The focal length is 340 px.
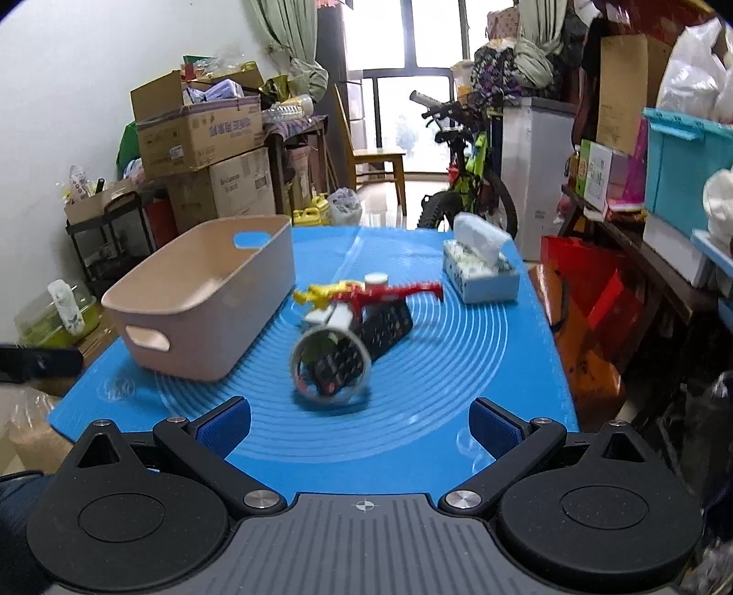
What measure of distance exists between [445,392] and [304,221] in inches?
60.62

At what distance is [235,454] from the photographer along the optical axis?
1.016 feet

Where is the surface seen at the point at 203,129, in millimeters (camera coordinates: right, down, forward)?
(-544, -648, 917)

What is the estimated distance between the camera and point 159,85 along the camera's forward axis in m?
0.767

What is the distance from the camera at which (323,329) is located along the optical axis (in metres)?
0.373

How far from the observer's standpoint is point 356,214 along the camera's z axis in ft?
6.672

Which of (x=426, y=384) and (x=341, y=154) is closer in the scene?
(x=426, y=384)

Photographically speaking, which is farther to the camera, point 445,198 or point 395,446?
point 445,198

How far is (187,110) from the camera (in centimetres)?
82.2

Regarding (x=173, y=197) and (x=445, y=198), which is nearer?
(x=445, y=198)

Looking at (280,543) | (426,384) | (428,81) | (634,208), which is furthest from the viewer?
(428,81)

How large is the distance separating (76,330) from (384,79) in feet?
10.494

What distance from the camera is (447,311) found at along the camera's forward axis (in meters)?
0.494

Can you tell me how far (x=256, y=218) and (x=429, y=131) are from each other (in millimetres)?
3016

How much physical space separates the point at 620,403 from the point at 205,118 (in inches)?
58.79

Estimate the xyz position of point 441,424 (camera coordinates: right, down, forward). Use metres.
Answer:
(0.077, 0.103, 0.331)

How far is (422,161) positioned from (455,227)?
9.744 ft

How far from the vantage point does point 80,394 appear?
0.375 metres

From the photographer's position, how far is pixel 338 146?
7.149ft

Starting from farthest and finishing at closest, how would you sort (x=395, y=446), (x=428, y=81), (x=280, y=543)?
1. (x=428, y=81)
2. (x=395, y=446)
3. (x=280, y=543)

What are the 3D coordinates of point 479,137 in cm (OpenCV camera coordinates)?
(50.4, -81.9, 129.2)

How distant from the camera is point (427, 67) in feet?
8.315

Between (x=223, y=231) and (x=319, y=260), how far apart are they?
0.651 ft
